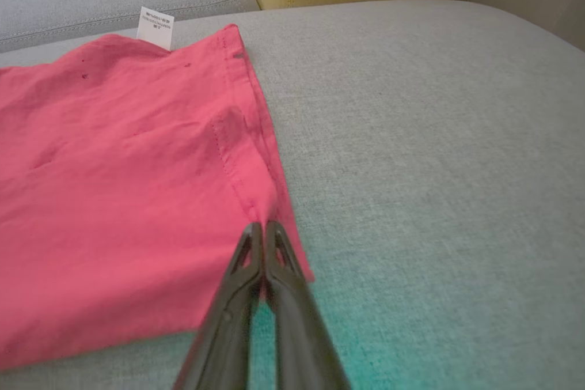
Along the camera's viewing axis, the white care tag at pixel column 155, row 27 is 22 centimetres out.
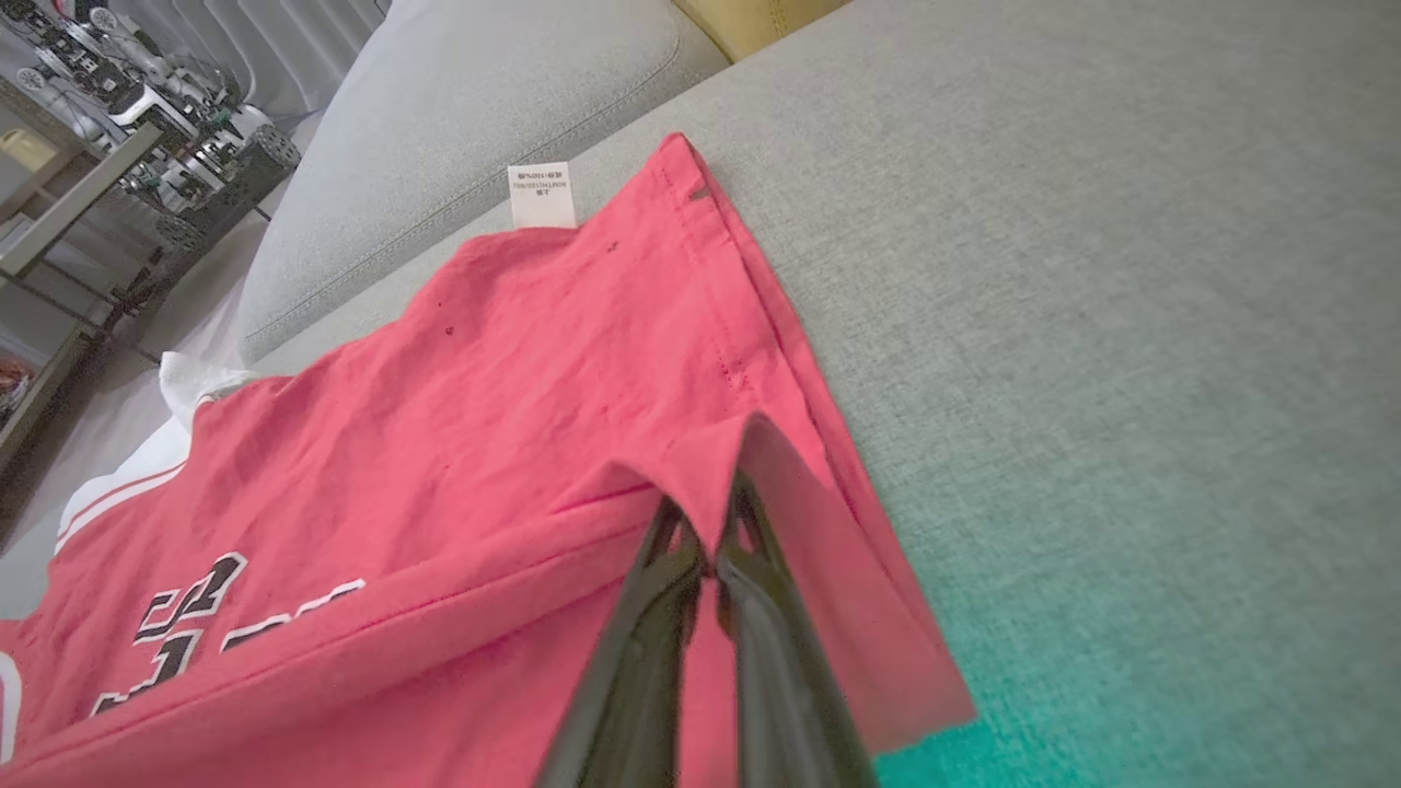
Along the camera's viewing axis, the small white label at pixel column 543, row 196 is 22 centimetres out.
